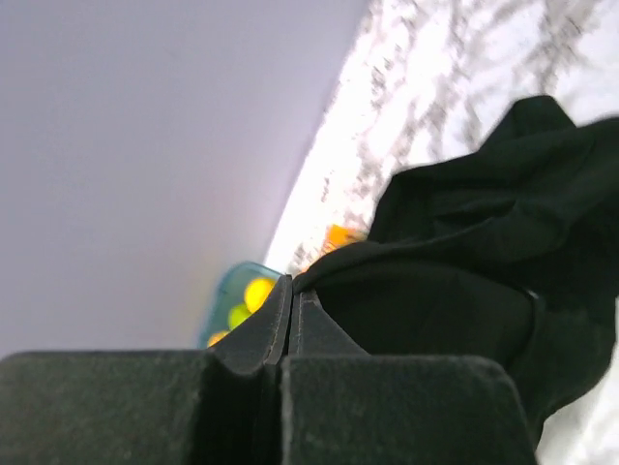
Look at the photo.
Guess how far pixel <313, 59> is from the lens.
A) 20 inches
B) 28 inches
B
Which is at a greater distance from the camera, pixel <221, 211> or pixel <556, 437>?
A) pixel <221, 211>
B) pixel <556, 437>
A
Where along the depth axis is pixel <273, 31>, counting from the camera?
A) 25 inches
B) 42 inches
A
